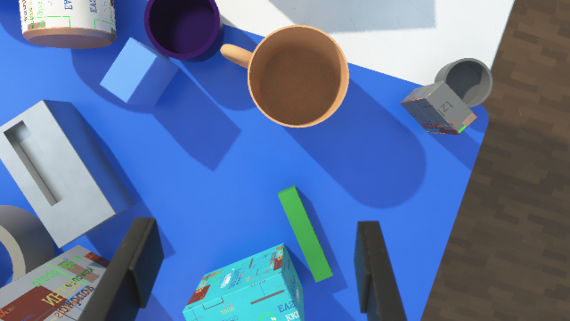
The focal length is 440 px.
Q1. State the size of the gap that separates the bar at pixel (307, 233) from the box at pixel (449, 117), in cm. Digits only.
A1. 12.8

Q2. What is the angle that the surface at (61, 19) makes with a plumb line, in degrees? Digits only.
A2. 74

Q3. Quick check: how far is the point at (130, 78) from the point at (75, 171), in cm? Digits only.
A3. 9.9

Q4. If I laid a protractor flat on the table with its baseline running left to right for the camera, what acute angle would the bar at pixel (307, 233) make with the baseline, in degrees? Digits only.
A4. 67

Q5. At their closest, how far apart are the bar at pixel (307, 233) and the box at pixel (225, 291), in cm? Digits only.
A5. 1.5

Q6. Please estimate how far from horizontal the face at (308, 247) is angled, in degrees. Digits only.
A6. 0

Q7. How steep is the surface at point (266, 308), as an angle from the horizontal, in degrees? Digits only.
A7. 0

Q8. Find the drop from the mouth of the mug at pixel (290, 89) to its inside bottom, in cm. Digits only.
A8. 7.9

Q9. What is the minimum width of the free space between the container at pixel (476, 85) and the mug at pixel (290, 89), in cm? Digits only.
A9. 9.1

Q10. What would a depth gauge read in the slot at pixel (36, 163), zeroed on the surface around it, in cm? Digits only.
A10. 1.0

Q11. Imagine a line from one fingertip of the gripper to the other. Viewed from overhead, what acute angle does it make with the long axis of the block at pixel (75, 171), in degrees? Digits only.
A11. 58

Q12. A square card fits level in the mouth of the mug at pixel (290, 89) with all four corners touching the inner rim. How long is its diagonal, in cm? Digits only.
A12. 7.5

